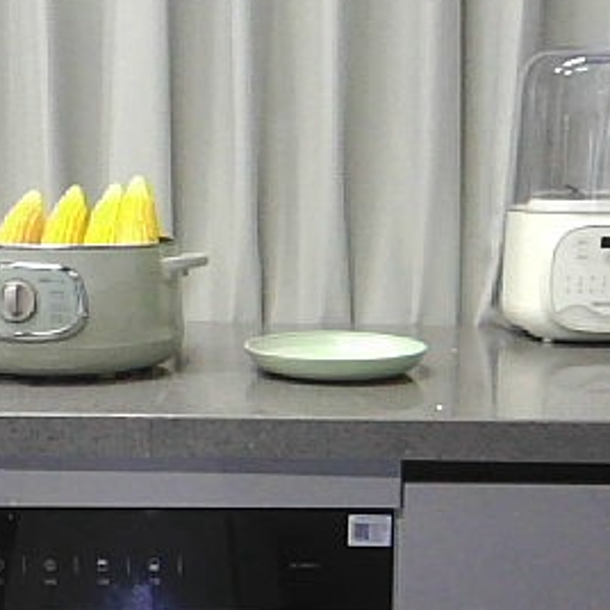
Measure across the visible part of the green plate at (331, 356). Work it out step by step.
True size ≈ 17.8 cm
Opposite edges: (251, 356), (422, 356)
Size in pixels = 422 - 251 = 171 px
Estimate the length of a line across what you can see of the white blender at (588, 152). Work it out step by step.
True size ≈ 36.0 cm
Opposite edges: (582, 340), (592, 51)
Size in pixels = √((592 - 582)² + (340 - 51)²) = 289 px
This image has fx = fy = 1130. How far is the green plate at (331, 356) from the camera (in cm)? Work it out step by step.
Depth = focal length × true size / size in pixels = 1130 × 17.8 / 171 = 117.6 cm
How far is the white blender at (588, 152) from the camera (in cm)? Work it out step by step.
Depth = focal length × true size / size in pixels = 1130 × 36.0 / 289 = 140.8 cm
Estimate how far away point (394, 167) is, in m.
1.589
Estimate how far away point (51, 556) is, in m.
1.040
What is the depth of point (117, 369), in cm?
114.0
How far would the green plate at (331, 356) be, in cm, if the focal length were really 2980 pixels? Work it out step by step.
Depth = focal length × true size / size in pixels = 2980 × 17.8 / 171 = 310.2 cm
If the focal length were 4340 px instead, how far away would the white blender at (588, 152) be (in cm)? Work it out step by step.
Depth = focal length × true size / size in pixels = 4340 × 36.0 / 289 = 540.6 cm
